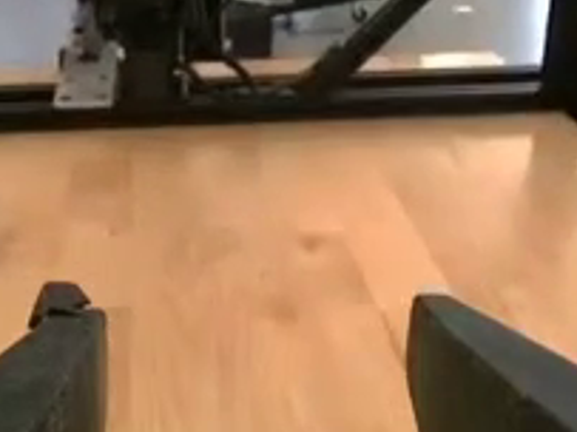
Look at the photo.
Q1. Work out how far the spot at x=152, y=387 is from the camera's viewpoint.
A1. 0.458 meters

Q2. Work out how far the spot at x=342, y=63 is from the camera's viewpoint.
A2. 0.786 meters

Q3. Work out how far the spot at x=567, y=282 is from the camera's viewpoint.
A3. 0.565 meters

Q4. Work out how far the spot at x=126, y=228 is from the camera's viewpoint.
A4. 0.608 meters

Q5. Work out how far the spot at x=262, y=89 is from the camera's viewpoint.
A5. 0.793 meters

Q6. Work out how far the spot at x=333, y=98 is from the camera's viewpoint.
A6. 0.800 meters

